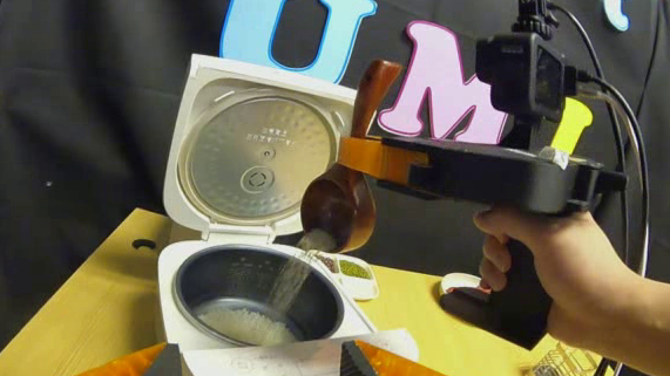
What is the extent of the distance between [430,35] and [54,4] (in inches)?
33.53

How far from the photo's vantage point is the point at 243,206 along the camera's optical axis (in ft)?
1.58

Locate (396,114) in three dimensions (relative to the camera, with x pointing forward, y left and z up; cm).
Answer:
(84.1, -14.4, 18.9)

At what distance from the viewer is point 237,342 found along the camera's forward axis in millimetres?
315

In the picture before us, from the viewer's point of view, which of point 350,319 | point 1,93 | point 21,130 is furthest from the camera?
point 21,130

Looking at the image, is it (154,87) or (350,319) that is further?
(154,87)

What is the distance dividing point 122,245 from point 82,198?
0.25m

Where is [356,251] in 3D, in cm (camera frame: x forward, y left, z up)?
(93.0, -5.6, -17.9)

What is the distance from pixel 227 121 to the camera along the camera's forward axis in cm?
39.4

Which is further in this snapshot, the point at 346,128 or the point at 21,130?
the point at 21,130

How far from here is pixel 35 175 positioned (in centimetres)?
67.6

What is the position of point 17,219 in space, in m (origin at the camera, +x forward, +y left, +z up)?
(0.670, 0.763, -0.096)

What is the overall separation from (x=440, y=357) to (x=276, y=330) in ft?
1.02

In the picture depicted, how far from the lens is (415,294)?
2.632 ft

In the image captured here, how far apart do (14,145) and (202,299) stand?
631mm

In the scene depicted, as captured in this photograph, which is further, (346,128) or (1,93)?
(1,93)

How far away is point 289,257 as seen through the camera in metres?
0.50

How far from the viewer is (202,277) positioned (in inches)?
17.84

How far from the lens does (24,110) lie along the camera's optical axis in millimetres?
606

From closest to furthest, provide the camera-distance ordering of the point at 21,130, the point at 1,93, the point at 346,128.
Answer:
1. the point at 346,128
2. the point at 1,93
3. the point at 21,130

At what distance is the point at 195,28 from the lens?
67.7cm

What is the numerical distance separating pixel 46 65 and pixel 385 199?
86.2 cm

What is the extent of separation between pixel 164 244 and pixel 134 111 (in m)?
0.33
